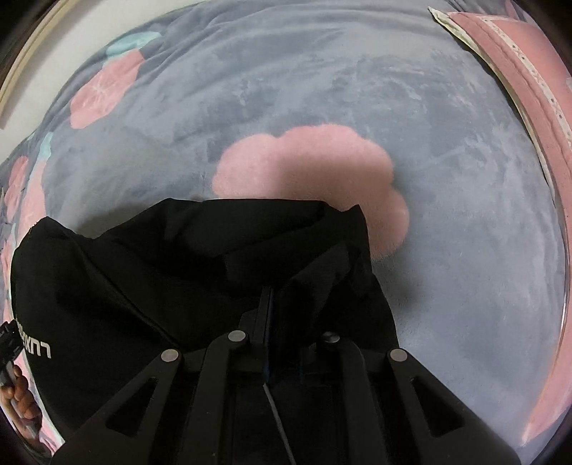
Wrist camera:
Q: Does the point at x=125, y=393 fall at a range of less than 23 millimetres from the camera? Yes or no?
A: No.
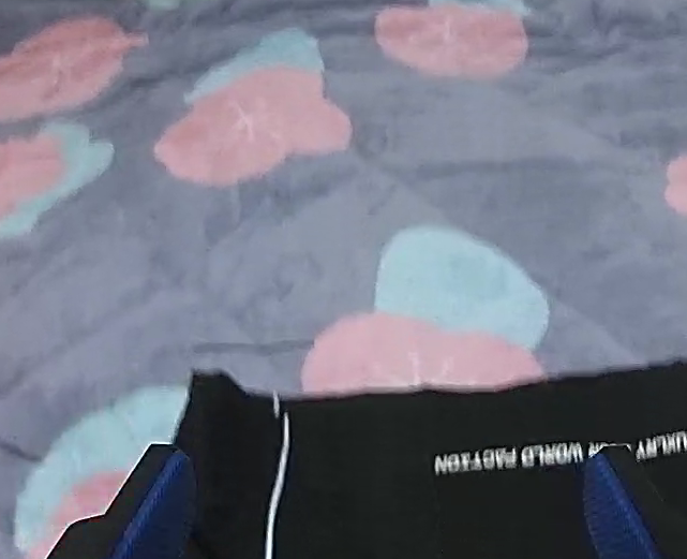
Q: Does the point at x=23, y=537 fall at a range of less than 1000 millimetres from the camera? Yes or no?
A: Yes.
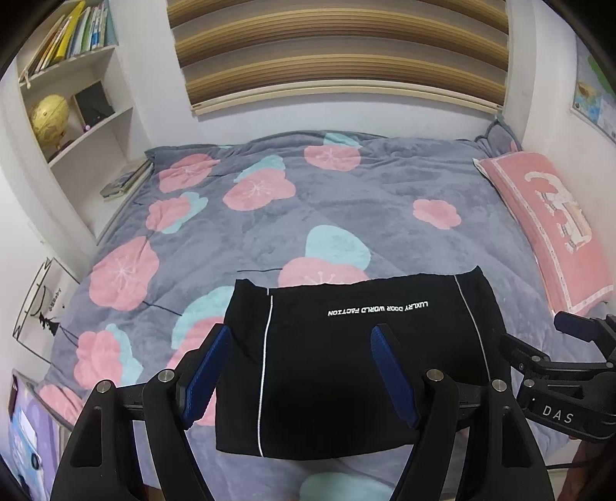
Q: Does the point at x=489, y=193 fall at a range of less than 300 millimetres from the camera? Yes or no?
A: No.
